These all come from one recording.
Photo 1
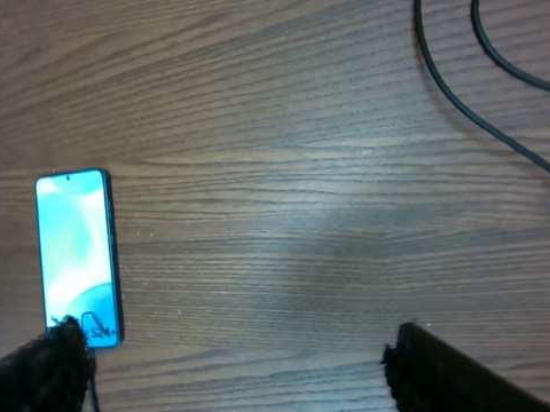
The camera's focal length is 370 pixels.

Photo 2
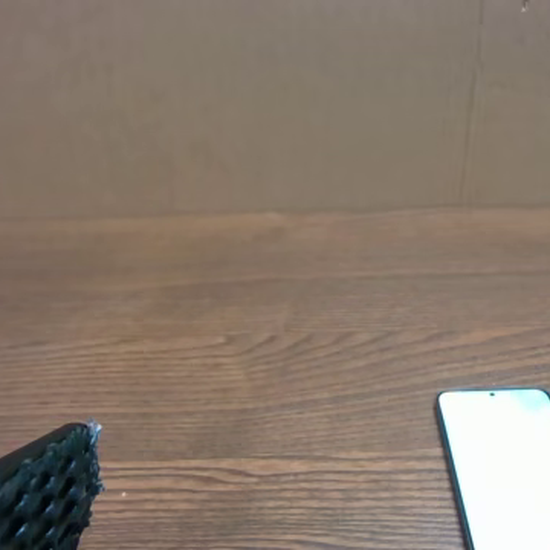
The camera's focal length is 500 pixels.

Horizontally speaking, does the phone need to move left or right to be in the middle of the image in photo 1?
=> right
